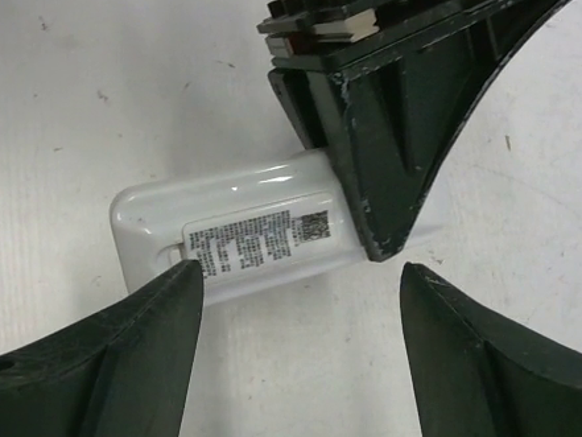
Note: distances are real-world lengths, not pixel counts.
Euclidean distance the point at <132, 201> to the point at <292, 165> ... 5.7 centimetres
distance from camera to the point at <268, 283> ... 19.7 centimetres
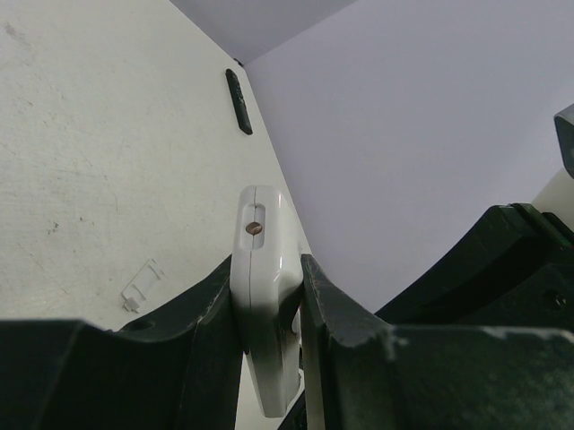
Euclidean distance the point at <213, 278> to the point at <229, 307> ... 1.4 centimetres
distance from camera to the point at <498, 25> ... 74.3 centimetres
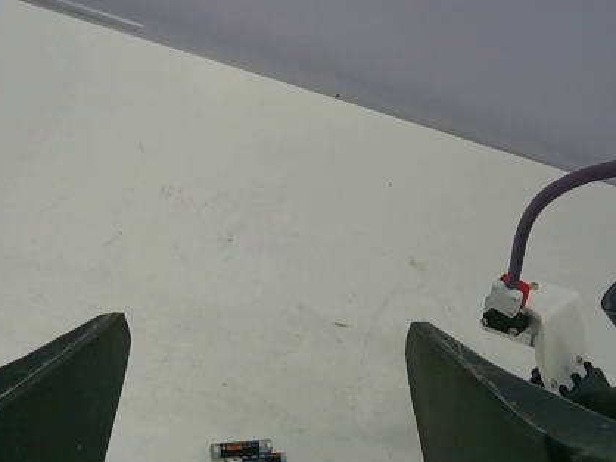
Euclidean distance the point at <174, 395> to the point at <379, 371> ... 17.4 centimetres
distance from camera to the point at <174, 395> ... 40.1 centimetres
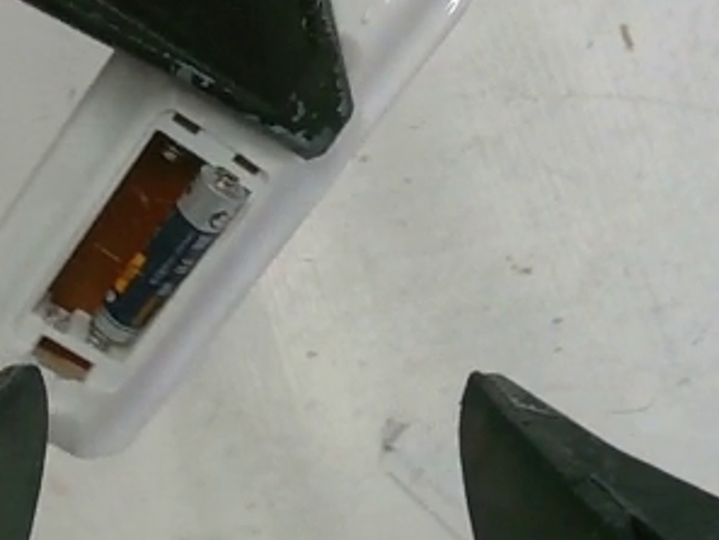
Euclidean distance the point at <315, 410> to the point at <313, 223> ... 7.3 centimetres
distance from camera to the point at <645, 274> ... 40.1 centimetres
